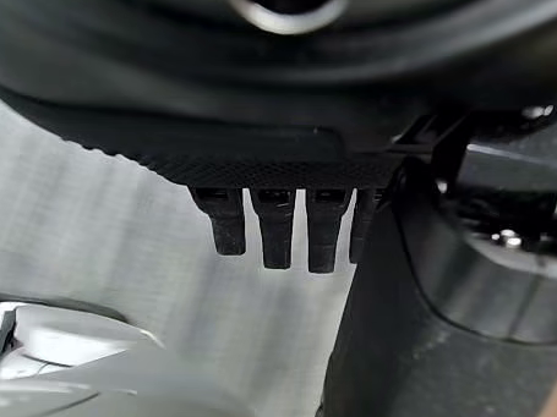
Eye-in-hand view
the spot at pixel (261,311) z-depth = 22.9 in.
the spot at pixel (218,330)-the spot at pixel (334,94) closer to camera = The spot at pixel (334,94).
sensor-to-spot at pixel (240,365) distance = 22.0 in.
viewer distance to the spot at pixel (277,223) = 6.1 in.
